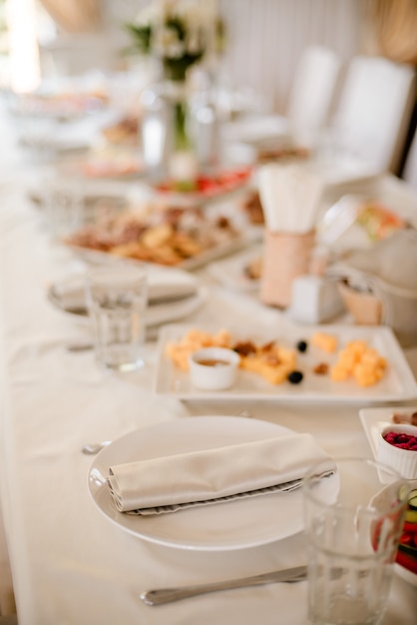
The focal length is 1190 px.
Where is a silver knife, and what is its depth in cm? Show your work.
Location: (224, 585)
Opposite edges: (141, 597), (306, 571)
Apparent span = √((306 - 141)² + (597 - 571)²) = 167 px
Physical span ≈ 14.6 cm
Depth = focal length · physical span / apparent span = 1190 · 14.6 / 167 = 104.0 cm
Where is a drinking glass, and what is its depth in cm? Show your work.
Location: (351, 540)
Opposite edges: (343, 624), (359, 458)
Apparent span = √((359 - 343)² + (624 - 458)²) = 167 px
Physical span ≈ 13.6 cm
Depth = focal length · physical span / apparent span = 1190 · 13.6 / 167 = 96.9 cm
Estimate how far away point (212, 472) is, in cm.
112.2
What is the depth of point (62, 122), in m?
3.432
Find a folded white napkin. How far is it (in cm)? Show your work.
Location: (213, 474)
Opposite edges: (112, 492), (325, 454)
Apparent span = √((325 - 112)² + (492 - 454)²) = 216 px
Physical span ≈ 20.4 cm
Depth = focal length · physical span / apparent span = 1190 · 20.4 / 216 = 112.4 cm
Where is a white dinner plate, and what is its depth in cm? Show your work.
Location: (206, 518)
Opposite edges: (94, 460), (301, 516)
Apparent span = √((301 - 94)² + (516 - 460)²) = 214 px
Physical span ≈ 20.0 cm
Depth = focal length · physical span / apparent span = 1190 · 20.0 / 214 = 111.2 cm
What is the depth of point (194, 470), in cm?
112.0
